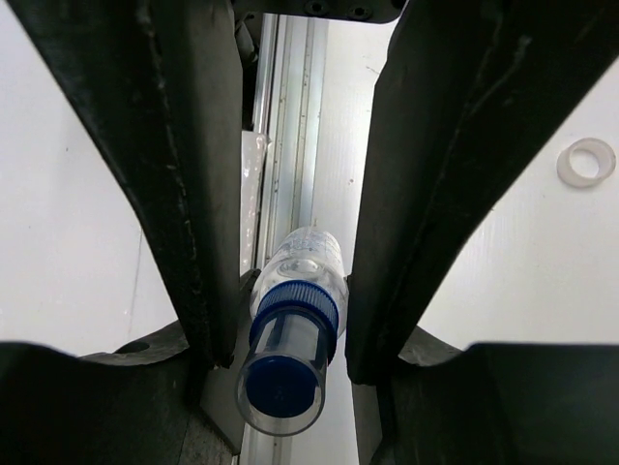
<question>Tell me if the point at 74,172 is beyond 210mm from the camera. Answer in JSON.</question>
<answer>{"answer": true}</answer>
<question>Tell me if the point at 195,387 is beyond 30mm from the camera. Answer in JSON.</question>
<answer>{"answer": true}</answer>
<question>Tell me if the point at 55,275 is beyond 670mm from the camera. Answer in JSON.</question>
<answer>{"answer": false}</answer>
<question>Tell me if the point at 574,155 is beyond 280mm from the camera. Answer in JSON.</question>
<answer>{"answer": true}</answer>
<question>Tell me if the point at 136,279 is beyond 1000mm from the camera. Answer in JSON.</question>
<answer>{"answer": false}</answer>
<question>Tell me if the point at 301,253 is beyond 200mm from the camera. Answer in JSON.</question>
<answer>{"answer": false}</answer>
